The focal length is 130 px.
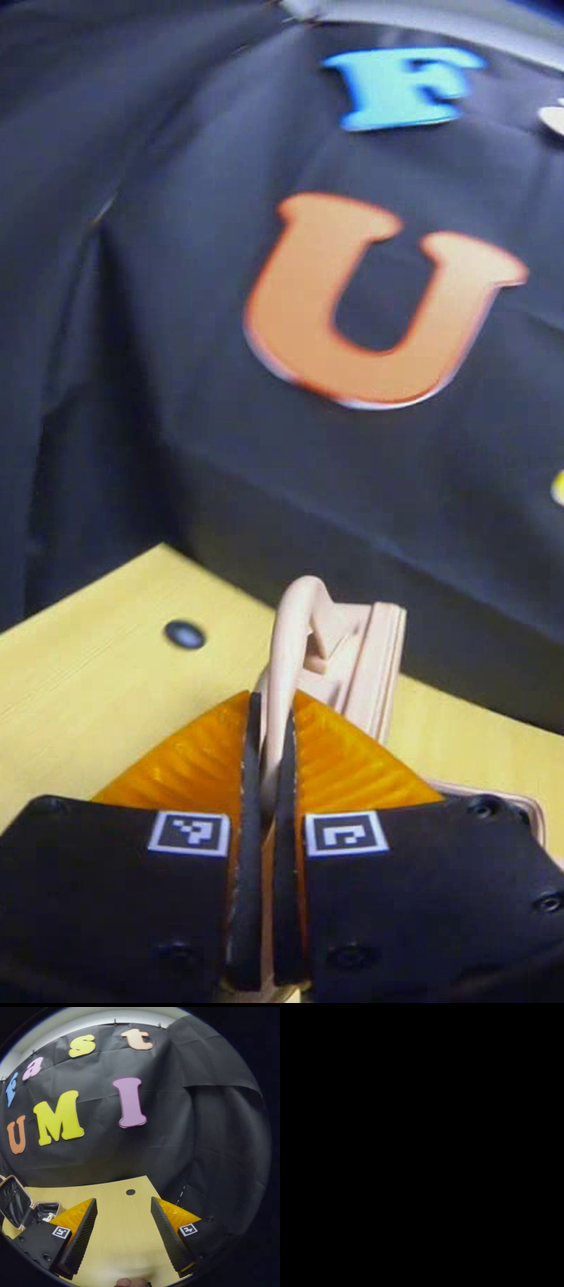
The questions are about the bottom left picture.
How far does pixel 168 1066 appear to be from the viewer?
702mm

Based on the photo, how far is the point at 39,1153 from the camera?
639 millimetres

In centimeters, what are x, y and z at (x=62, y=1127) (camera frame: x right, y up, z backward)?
(-45.1, 14.5, -65.5)

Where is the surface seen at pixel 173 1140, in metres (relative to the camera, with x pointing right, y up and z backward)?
(0.223, 0.055, -0.835)

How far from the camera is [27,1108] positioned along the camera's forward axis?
0.56 metres

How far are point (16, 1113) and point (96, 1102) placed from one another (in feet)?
1.90

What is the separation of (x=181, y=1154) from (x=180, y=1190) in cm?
37.7

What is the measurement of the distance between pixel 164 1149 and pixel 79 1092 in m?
0.67

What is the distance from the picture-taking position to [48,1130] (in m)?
0.64

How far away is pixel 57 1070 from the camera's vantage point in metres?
0.56

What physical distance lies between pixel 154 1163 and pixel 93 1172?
16.15 inches

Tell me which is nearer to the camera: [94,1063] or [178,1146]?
[94,1063]

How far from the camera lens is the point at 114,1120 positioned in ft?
2.33

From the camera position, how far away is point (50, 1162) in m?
0.67

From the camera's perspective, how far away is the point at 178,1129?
2.689ft

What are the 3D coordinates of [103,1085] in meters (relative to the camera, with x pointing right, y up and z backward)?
(-0.194, 0.416, -0.649)

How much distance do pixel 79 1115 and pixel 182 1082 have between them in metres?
0.71

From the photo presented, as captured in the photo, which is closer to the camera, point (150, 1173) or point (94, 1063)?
point (94, 1063)

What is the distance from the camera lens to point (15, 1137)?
1.772 ft

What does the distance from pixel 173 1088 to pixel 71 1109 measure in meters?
0.65
